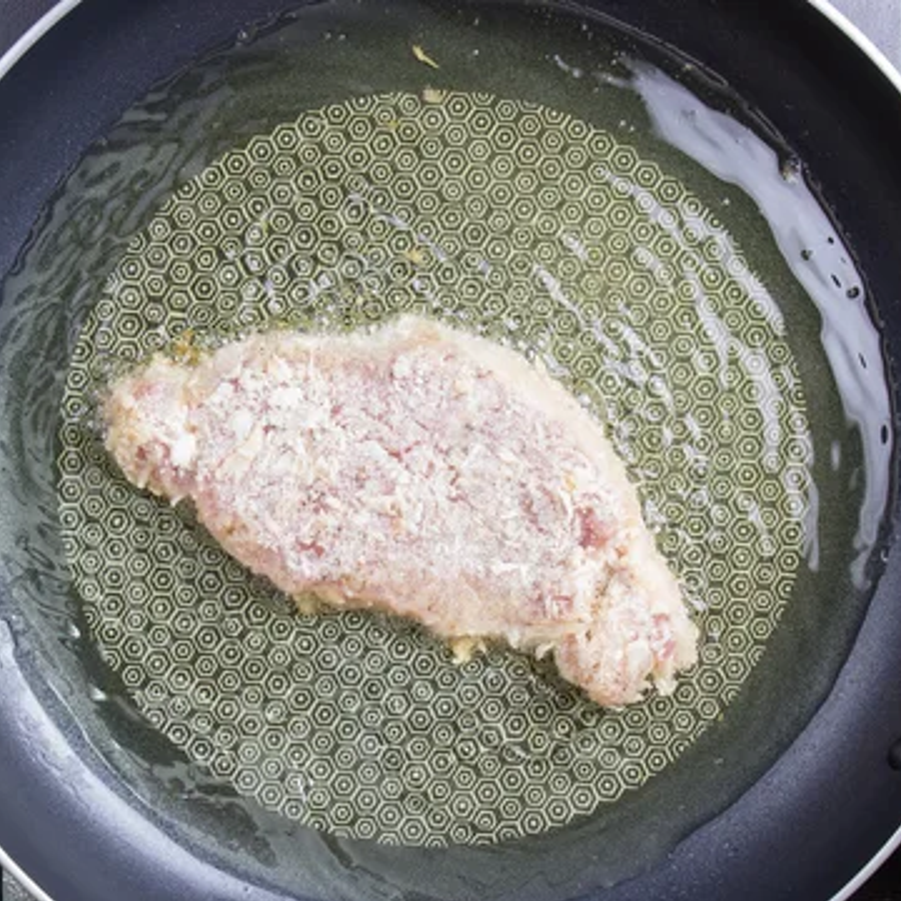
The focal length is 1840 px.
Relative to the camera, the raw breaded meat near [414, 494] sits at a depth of 40.0 cm.
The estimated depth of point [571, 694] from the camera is 40.7 cm.
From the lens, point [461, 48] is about 40.3 cm away.
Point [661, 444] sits 40.5 cm from the camera.
